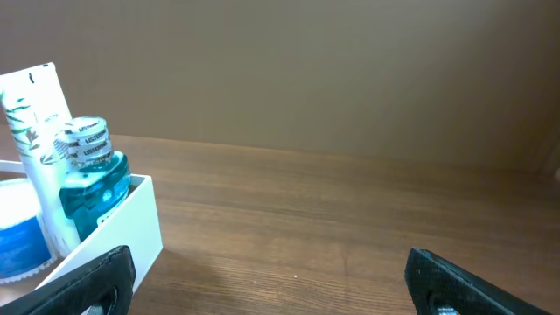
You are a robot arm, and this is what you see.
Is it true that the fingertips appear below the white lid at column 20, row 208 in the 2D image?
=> Yes.
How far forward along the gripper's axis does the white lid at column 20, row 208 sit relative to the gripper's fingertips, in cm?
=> About 15.6 cm.
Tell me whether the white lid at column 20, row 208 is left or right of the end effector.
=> Left.
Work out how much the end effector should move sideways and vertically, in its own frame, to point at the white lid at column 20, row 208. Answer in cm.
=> Left 25.2 cm; down 8.9 cm.
